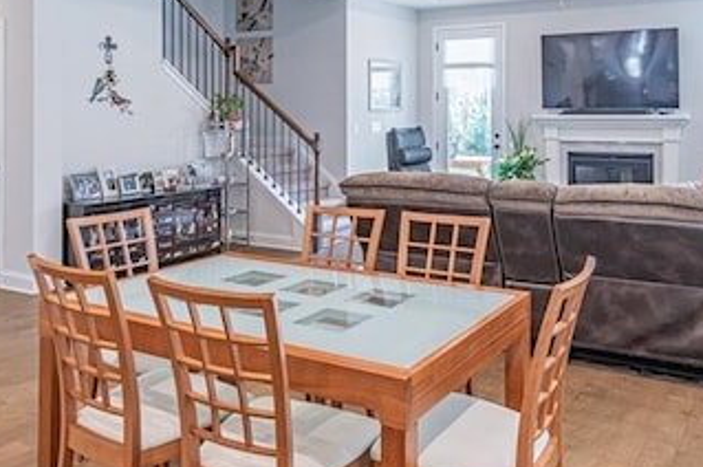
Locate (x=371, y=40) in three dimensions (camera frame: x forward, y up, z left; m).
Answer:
(8.54, 2.25, -0.24)

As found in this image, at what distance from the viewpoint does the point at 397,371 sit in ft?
6.37

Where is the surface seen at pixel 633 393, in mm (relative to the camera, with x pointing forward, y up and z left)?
(3724, -785, -1402)

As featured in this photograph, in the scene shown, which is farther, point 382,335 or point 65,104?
point 65,104

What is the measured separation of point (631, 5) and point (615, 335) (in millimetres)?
5403

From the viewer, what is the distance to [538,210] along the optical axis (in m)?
3.94

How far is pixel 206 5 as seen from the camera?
360 inches

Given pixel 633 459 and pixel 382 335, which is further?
pixel 633 459

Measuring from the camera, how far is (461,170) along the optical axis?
8842 mm

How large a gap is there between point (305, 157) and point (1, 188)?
10.5ft

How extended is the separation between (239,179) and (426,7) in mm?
3348

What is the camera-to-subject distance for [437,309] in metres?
2.53

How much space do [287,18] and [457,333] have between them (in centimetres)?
701

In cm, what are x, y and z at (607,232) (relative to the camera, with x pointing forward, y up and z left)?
(376, 1, -131)

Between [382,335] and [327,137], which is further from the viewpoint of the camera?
[327,137]

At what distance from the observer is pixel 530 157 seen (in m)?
6.45

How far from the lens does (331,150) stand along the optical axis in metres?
8.45

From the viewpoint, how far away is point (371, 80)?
8.62 meters

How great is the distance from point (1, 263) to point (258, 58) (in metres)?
3.95

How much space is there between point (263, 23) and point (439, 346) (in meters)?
7.40

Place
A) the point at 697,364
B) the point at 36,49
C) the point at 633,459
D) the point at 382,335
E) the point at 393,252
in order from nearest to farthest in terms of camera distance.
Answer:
the point at 382,335 < the point at 633,459 < the point at 697,364 < the point at 393,252 < the point at 36,49

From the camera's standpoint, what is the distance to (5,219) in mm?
6125

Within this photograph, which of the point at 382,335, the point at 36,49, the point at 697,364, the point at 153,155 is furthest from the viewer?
the point at 153,155
